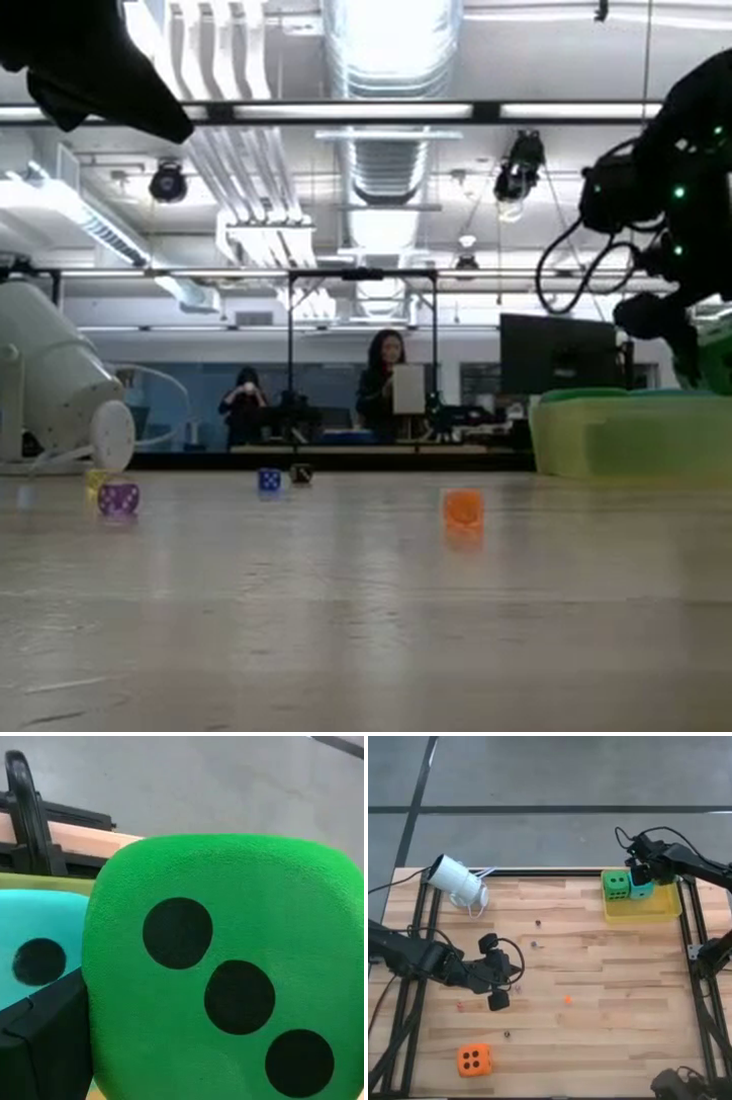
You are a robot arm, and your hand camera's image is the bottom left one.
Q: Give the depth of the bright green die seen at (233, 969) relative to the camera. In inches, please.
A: 3.1 inches
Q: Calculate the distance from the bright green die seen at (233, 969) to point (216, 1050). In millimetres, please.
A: 20 millimetres
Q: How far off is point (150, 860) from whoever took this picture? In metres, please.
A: 0.081 metres
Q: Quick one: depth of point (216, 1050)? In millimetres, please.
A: 79 millimetres
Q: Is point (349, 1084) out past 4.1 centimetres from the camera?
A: yes
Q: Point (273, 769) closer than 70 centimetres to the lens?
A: no
